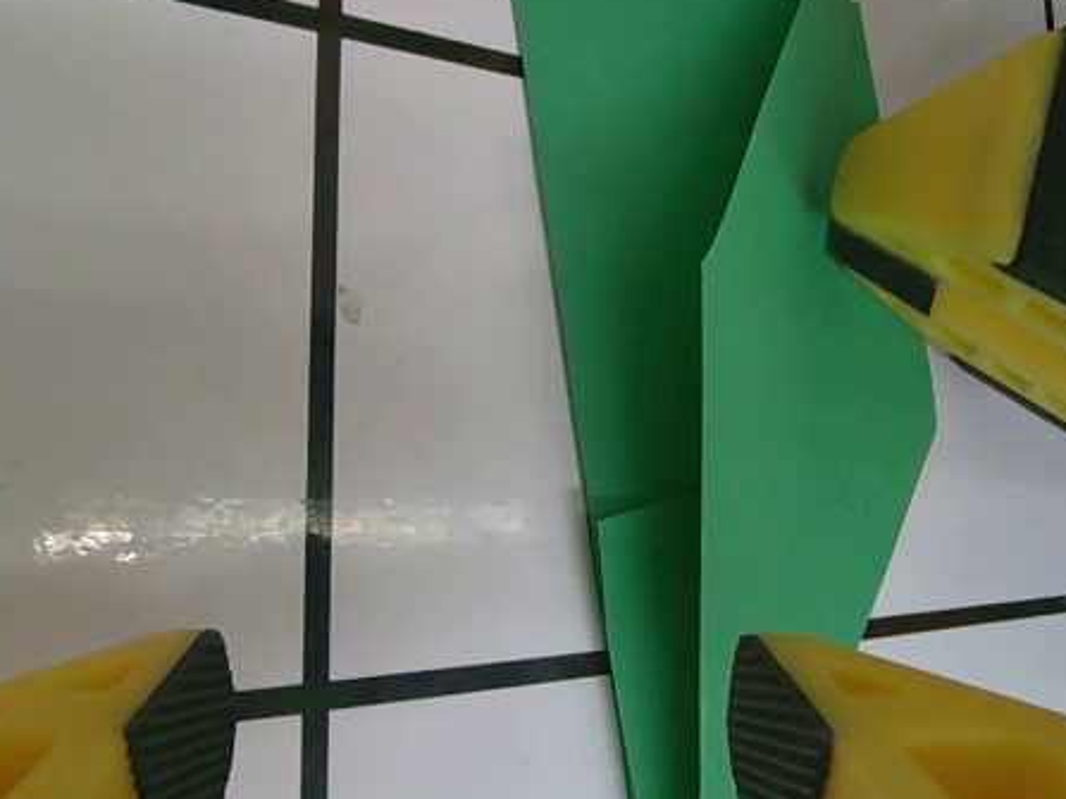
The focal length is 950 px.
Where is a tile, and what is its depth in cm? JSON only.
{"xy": [459, 504], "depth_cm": 14.6}
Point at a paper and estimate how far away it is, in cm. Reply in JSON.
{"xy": [654, 63], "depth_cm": 17.7}
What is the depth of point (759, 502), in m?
0.168
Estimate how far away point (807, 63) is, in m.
0.185
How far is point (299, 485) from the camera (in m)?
0.134
